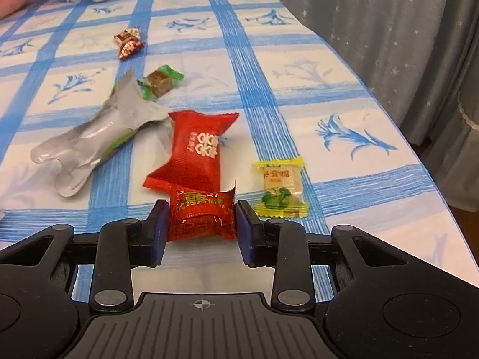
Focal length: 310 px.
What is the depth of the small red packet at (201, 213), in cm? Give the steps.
True size ≈ 2.1 cm
Opposite edges: (201, 192), (201, 236)
Size in the image = 236 - 192 = 44 px
Distance from the camera = focal length · true size / size in the image = 310 · 2.1 / 44 = 14.8 cm
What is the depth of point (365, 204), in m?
0.18
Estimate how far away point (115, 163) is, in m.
0.22
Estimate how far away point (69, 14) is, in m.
0.47
